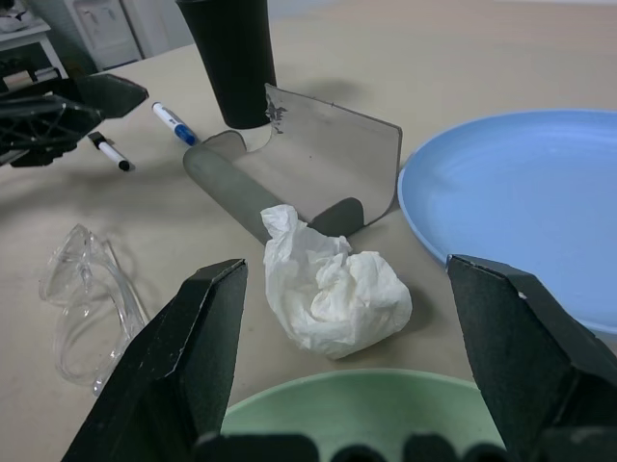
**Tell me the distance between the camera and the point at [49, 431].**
~164 mm

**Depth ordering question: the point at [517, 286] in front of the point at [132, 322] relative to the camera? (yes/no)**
yes

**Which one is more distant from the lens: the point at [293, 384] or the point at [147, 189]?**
the point at [147, 189]

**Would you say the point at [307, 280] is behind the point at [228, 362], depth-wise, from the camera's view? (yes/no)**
yes

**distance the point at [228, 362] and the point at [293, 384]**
~65 mm

